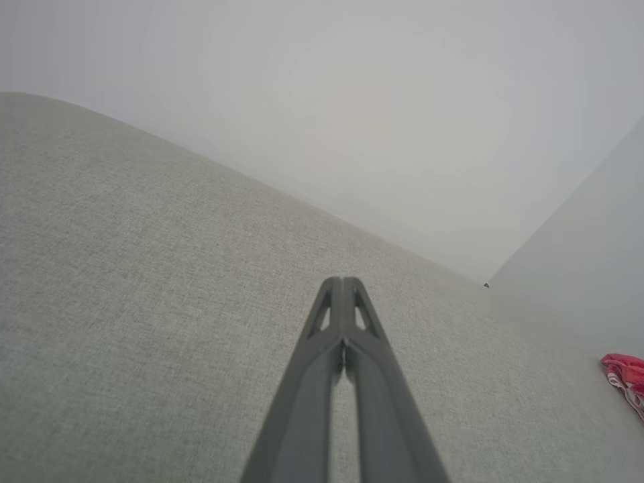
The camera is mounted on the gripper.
Question: Does the spot at pixel column 227, row 212 lie beyond 50 centimeters of the camera? (yes/no)
Answer: no

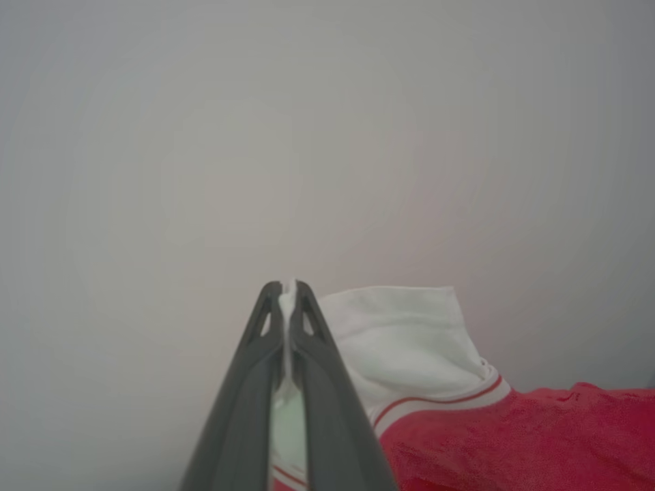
Question: Does the spot at pixel column 306, row 110 lie beyond 50 centimeters of the camera? (yes/no)
Answer: no

